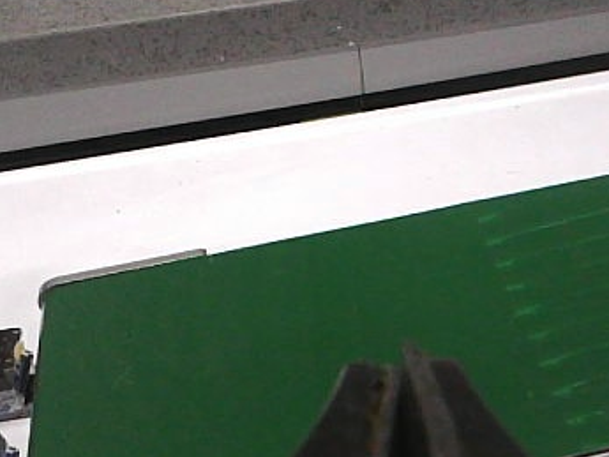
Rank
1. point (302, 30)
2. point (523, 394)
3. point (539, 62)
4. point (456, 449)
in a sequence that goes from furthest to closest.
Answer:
1. point (539, 62)
2. point (302, 30)
3. point (523, 394)
4. point (456, 449)

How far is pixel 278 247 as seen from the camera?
423 mm

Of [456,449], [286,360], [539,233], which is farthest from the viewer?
[539,233]

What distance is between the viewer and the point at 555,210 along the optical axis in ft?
1.356

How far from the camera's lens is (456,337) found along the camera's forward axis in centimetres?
36.8

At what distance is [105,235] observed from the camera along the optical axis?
1.801 ft

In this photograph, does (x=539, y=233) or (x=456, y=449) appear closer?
(x=456, y=449)

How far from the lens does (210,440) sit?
1.148 feet

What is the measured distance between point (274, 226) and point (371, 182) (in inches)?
2.72

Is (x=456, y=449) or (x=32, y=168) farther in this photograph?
(x=32, y=168)

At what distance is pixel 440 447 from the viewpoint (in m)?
0.091

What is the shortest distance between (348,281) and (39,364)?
13.9cm

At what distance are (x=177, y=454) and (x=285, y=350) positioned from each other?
0.202ft

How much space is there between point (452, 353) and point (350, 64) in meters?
0.277

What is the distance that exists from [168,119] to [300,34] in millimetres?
113

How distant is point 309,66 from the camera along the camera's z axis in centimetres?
58.2

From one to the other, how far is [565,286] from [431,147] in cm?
20.8

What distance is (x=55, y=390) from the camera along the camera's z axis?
1.242 ft

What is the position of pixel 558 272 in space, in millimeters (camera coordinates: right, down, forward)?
(115, 20, 385)

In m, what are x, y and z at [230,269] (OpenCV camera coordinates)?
(-0.035, 0.019, 0.416)

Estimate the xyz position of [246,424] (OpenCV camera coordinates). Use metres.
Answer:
(-0.023, 0.079, 0.353)

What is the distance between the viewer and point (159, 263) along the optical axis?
1.395ft

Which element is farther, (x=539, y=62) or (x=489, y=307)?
(x=539, y=62)
